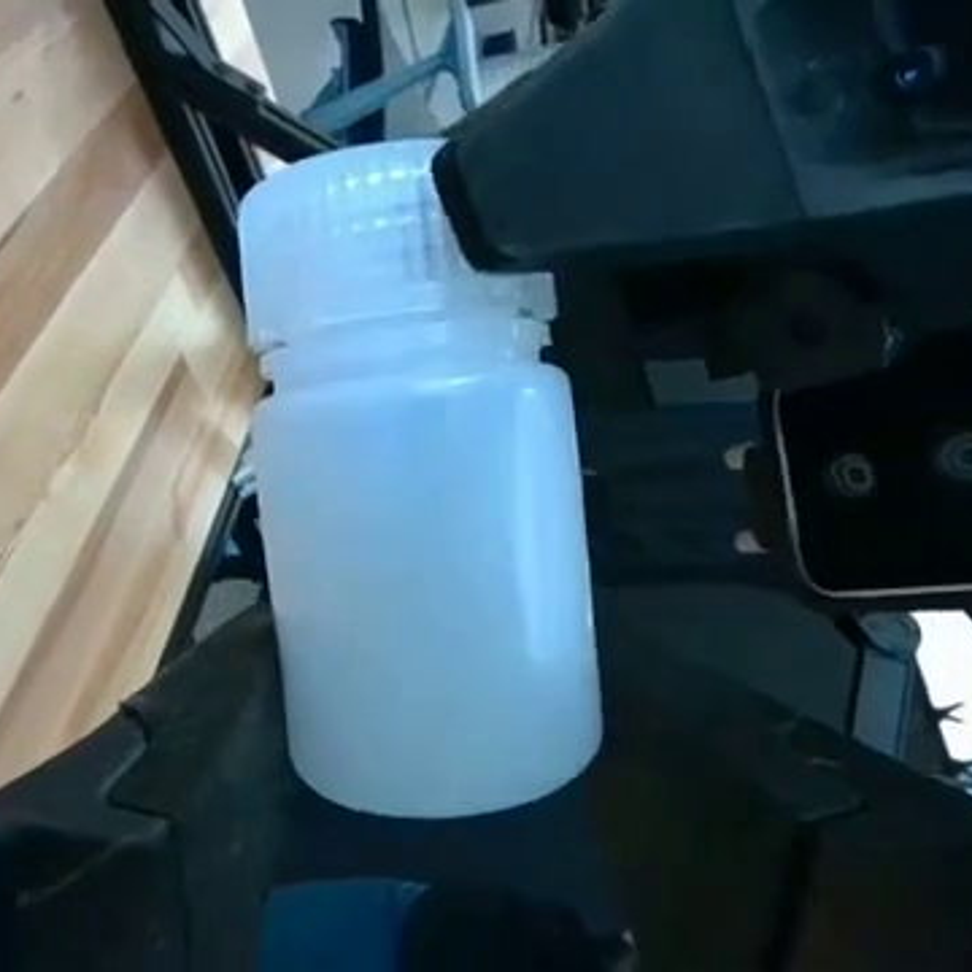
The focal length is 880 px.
Question: Edge to edge, how wide is the white bottle at column 425, row 500? Use inches. Tell me briefly.
Answer: Just about 1.3 inches.

Question: Before I go further, how long is the white bottle at column 425, row 500? Use inches. Tell me briefly.
Answer: Best guess, 2.6 inches.

Question: Camera distance of the white bottle at column 425, row 500? Use inches. Answer in a sentence.
Answer: The depth is 3.3 inches.

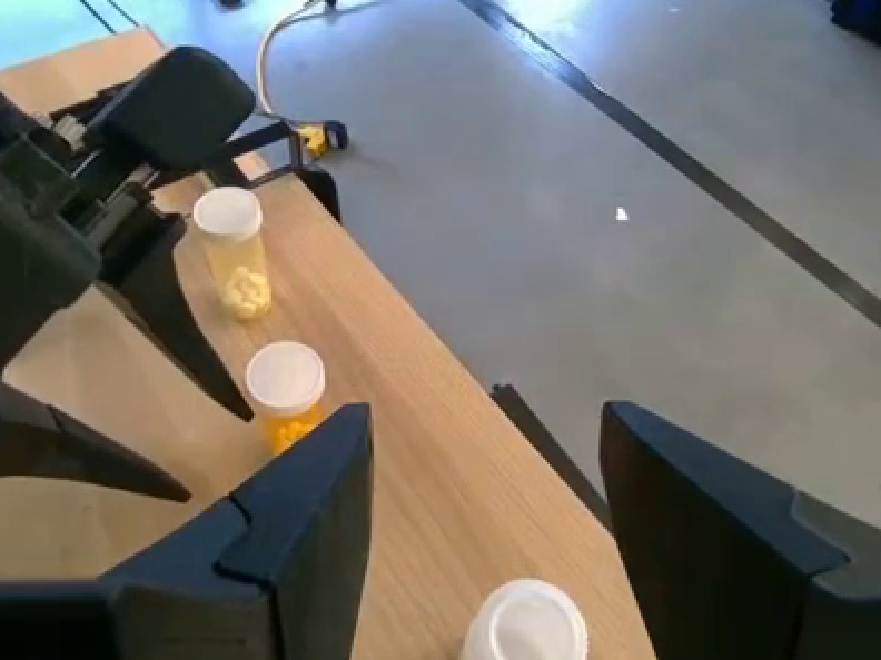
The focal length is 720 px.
Question: Edge to edge, how wide is the capless yellow bottle at column 232, row 252? Use inches. Tell me briefly.
Answer: Just about 0.9 inches.

Question: Camera distance of the capless yellow bottle at column 232, row 252? Use inches. Answer in a sentence.
Answer: The depth is 11.6 inches.

